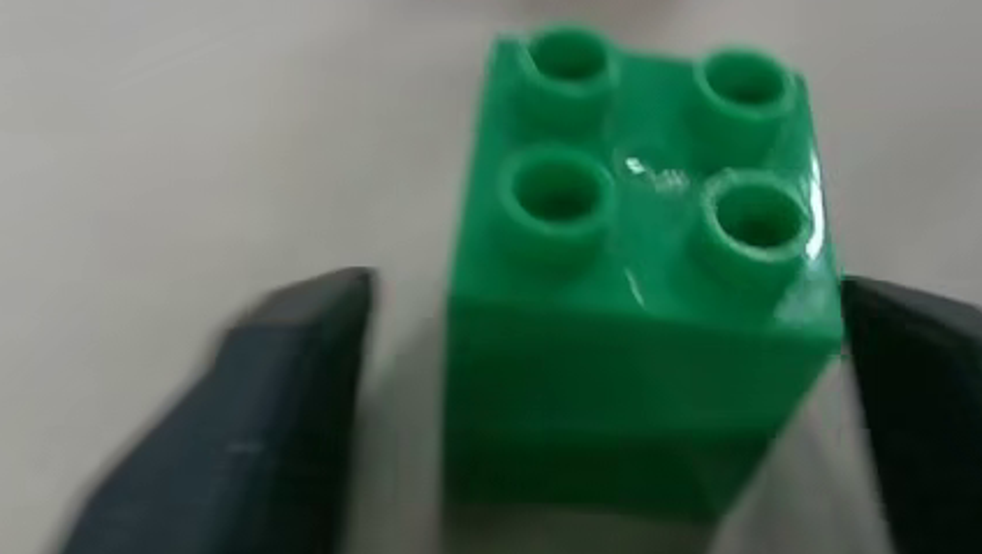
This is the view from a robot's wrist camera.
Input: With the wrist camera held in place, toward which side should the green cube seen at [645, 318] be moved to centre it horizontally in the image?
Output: left
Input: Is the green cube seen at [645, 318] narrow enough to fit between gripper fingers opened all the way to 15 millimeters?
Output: no
